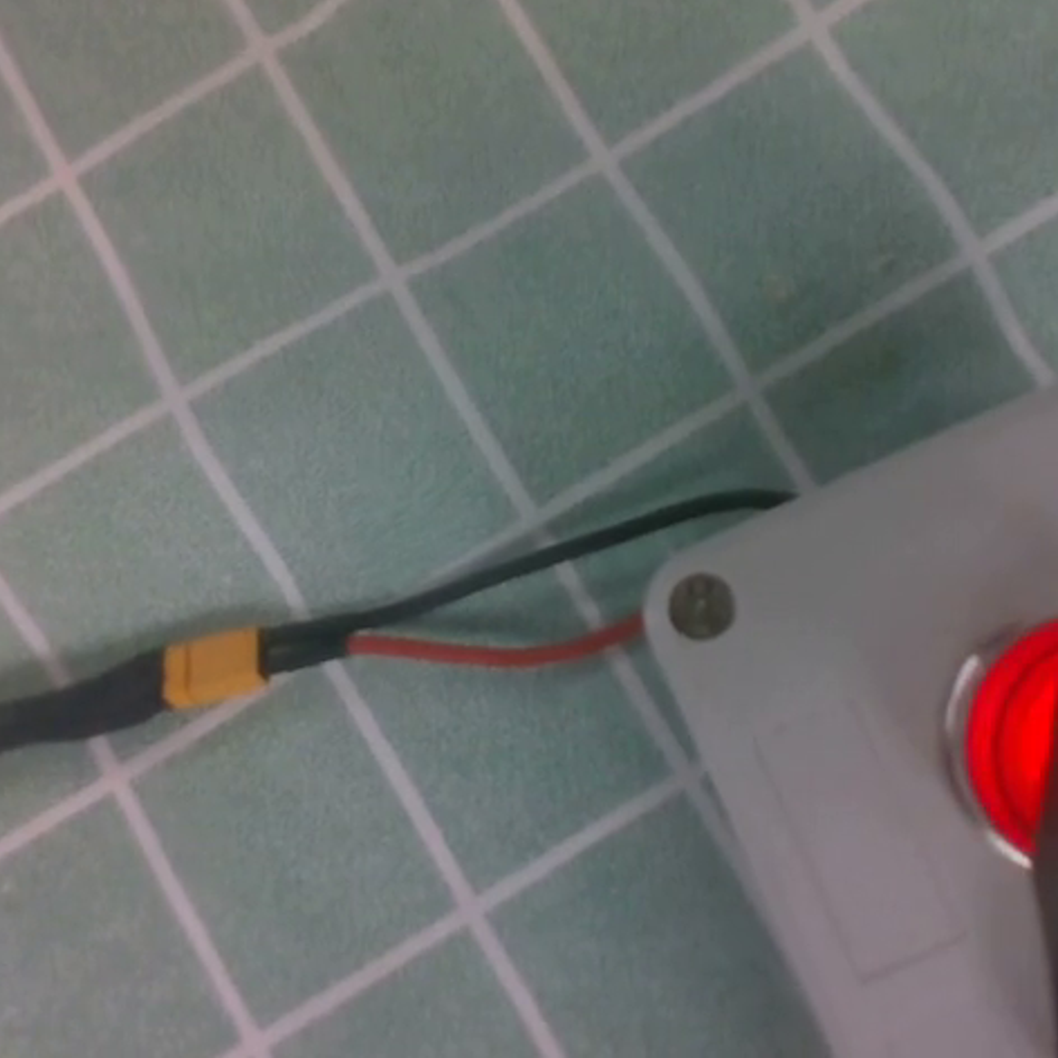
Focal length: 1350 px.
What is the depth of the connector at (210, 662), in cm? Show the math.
Physical span ≈ 1.1 cm
Edge pixels: (204, 636), (220, 699)
Span in the image = √((220 - 204)² + (699 - 636)²) = 65 px
Depth = focal length × physical span / span in the image = 1350 × 1.1 / 65 = 22.8 cm
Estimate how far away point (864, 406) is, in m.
0.218
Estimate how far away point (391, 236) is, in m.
0.231
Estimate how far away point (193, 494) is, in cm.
23.0
